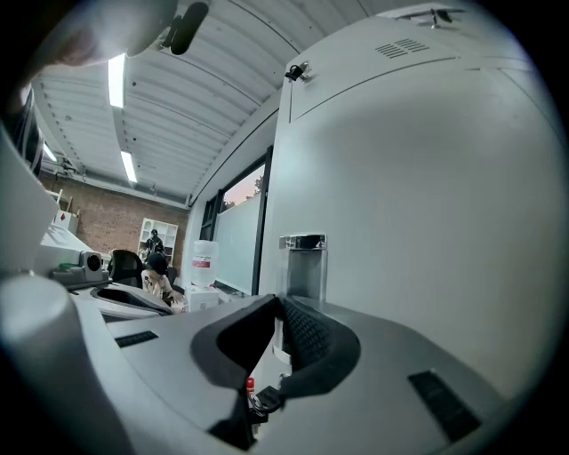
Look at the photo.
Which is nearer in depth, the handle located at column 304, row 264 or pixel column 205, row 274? the handle located at column 304, row 264
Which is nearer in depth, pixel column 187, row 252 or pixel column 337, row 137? pixel column 337, row 137
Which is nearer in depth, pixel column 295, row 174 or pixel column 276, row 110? pixel column 295, row 174
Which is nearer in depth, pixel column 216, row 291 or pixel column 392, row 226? pixel column 392, row 226
